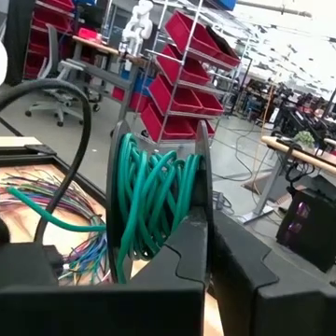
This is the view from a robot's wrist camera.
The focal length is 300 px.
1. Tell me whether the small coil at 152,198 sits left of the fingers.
Yes
